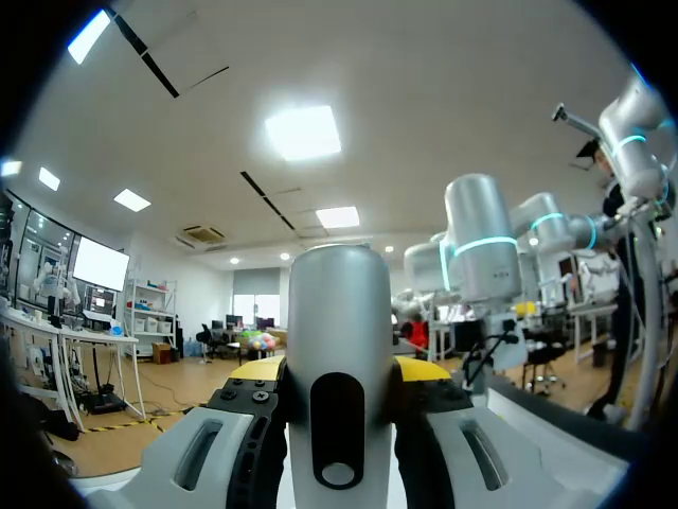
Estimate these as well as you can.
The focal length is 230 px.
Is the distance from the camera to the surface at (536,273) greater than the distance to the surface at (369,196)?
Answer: Yep
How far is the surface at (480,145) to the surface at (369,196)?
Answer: Approximately 5.4 ft.
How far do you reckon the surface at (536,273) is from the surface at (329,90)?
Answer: Approximately 16.5 ft.
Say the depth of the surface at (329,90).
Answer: The camera is 4.6 ft from the surface at (329,90).
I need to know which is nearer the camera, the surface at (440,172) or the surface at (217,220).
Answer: Closer: the surface at (440,172)
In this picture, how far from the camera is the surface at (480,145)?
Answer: It's about 6.2 ft away.
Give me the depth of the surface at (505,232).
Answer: The surface at (505,232) sits about 0.8 ft away.
